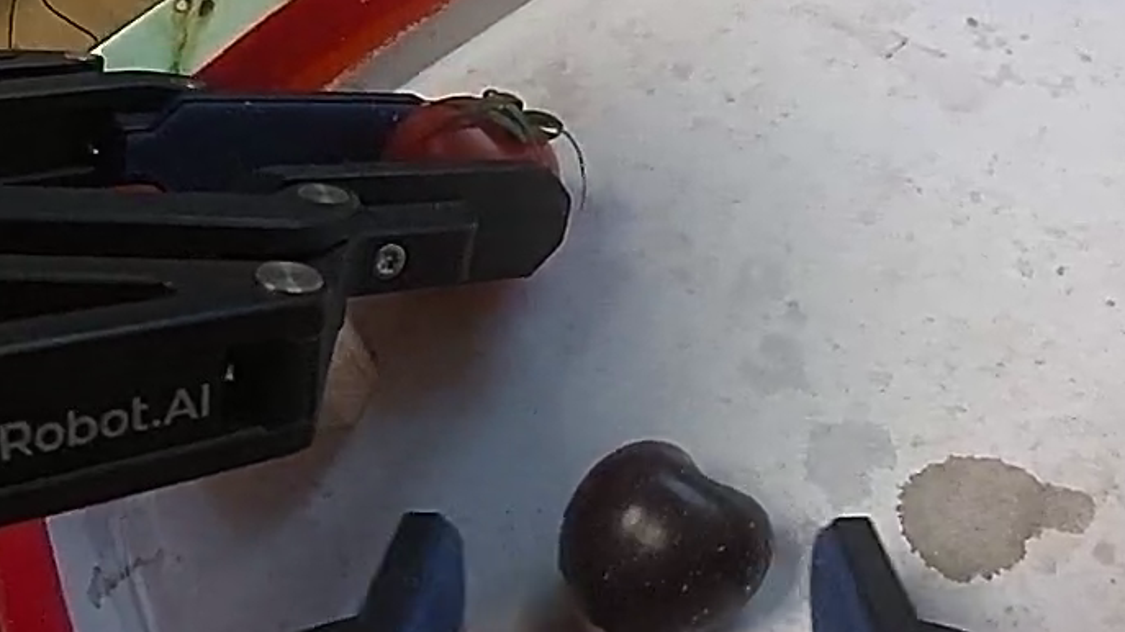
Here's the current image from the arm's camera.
- Estimate the dark plum at pixel (665, 544)'s real width, not how big it looks in the image. Roughly is fine.
- around 3 centimeters
- What depth would a depth sensor at the camera report for the dark plum at pixel (665, 544)? Roughly is fine.
- around 13 centimeters
